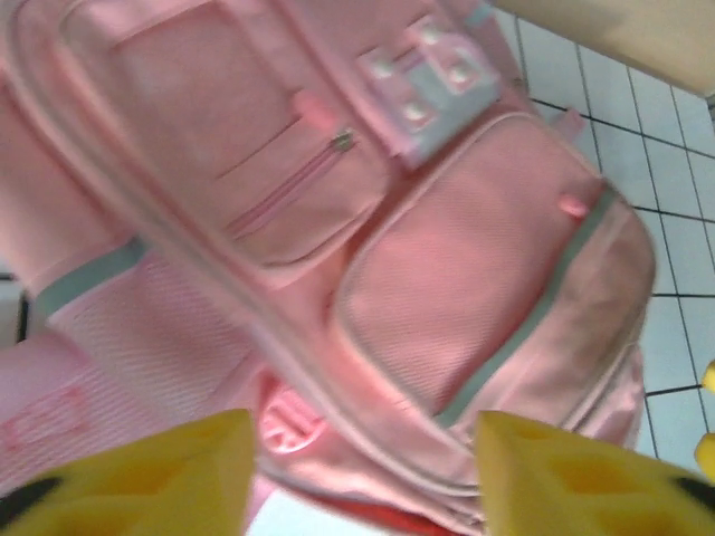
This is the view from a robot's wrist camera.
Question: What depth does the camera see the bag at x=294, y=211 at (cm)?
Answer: 22.8 centimeters

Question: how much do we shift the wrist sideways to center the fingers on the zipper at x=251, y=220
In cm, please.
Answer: left 5.3 centimeters

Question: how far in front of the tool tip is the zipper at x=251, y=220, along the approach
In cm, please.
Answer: 13.6 centimeters

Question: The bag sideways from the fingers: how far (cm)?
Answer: left 3.4 centimeters

